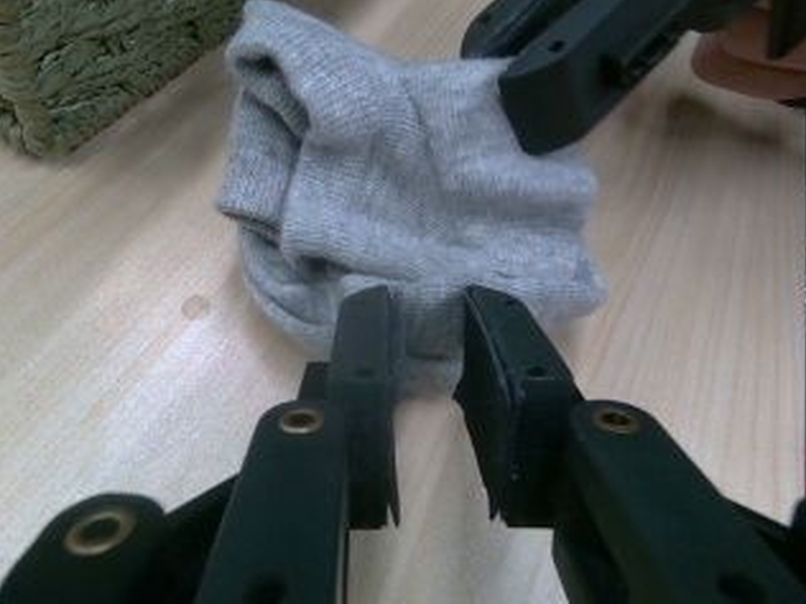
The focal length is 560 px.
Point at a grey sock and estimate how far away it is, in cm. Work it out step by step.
Location: (388, 189)
Edges: (228, 178), (593, 178)
Span in pixels = 593 - 228 = 365 px
Actual span ≈ 7.4 cm
Distance from the camera = focal length · actual span / span in pixels = 560 · 7.4 / 365 = 11.4 cm
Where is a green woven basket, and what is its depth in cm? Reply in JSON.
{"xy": [39, 62], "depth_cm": 11.6}
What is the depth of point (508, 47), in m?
0.118
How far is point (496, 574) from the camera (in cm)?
11.0
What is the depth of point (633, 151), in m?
0.193
